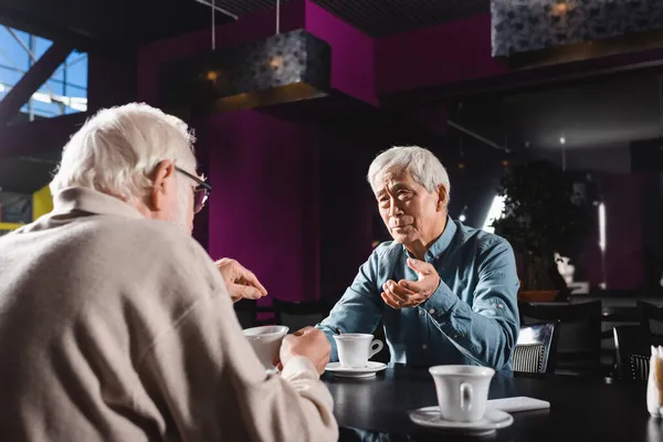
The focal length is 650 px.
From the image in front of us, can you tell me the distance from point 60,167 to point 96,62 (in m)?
6.04

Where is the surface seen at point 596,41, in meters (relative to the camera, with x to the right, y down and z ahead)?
(1.24, -0.84, 3.03)

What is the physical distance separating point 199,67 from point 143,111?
10.3 feet

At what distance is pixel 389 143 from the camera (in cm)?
648

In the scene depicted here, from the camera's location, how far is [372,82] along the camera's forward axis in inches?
217

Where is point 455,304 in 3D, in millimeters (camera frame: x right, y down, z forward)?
(348, 234, 1816)

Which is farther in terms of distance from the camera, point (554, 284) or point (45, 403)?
point (554, 284)

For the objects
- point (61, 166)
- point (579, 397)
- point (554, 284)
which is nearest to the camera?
point (61, 166)

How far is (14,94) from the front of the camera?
7.97 metres

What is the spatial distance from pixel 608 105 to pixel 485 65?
1.81m

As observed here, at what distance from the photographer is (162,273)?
0.92 m

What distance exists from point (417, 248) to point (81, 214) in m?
1.47

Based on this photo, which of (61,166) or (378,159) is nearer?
(61,166)

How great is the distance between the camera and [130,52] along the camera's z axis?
622 centimetres

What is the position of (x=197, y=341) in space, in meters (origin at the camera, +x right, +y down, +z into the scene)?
(-0.19, 0.17, 0.91)

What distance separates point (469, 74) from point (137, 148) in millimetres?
4307

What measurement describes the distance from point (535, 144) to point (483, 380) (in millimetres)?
5630

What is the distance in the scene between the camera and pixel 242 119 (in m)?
5.98

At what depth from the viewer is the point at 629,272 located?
593 cm

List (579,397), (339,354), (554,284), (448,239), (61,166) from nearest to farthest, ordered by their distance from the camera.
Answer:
(61,166) → (579,397) → (339,354) → (448,239) → (554,284)

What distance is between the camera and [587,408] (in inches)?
52.9

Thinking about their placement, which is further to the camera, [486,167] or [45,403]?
[486,167]

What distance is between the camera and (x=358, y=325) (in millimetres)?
2305
